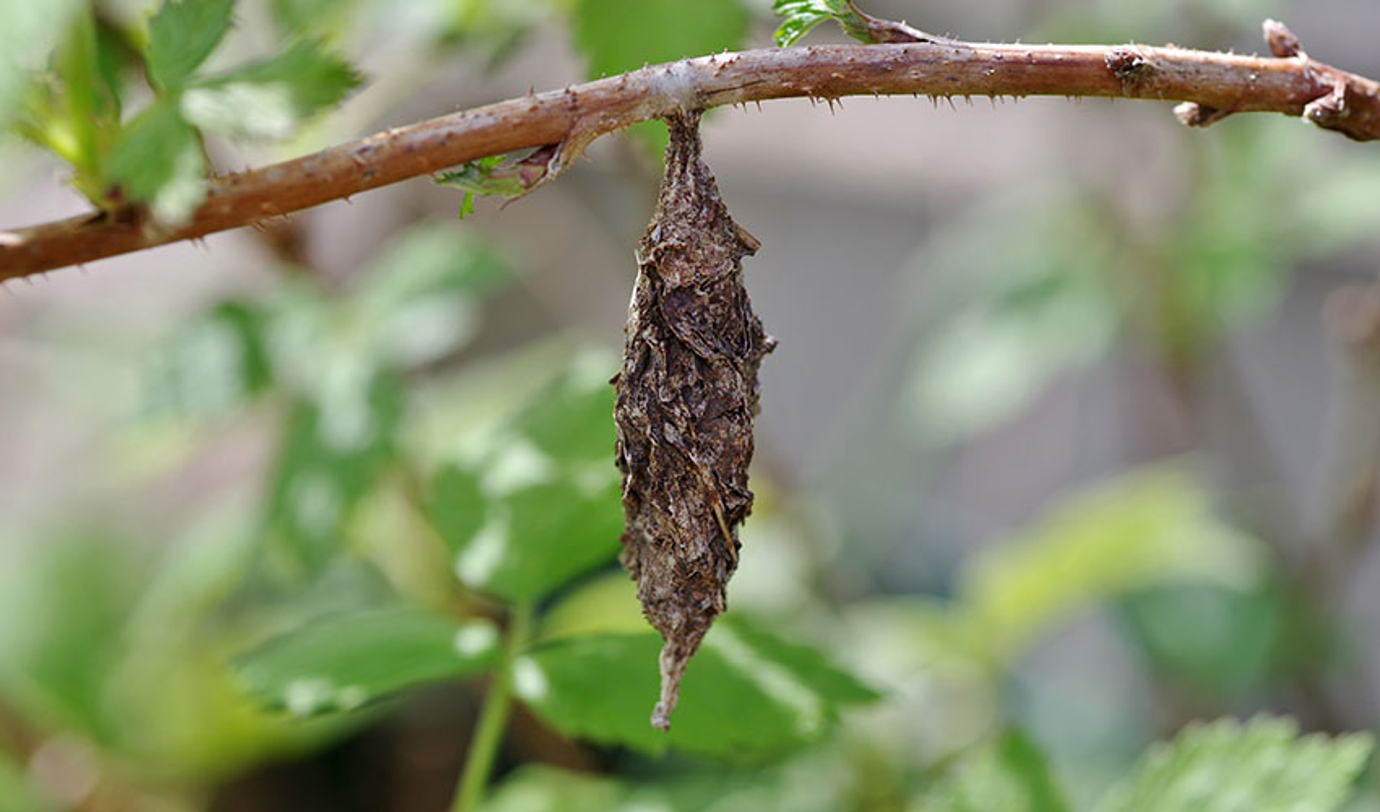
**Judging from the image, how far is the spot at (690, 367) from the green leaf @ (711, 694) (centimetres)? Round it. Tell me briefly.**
About 3 cm apart.

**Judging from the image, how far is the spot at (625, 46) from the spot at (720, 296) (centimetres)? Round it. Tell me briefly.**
About 5 cm apart.

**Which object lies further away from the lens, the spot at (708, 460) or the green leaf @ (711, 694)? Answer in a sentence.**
The green leaf @ (711, 694) is further.

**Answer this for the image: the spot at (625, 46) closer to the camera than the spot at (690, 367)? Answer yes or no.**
No

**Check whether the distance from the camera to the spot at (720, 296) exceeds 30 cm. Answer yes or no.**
No

